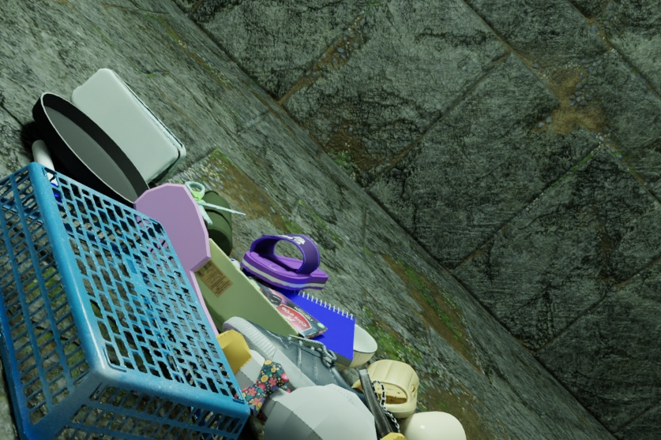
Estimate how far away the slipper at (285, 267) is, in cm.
126.6
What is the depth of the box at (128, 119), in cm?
124.3
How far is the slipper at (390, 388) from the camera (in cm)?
121.6
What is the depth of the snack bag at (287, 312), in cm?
111.9
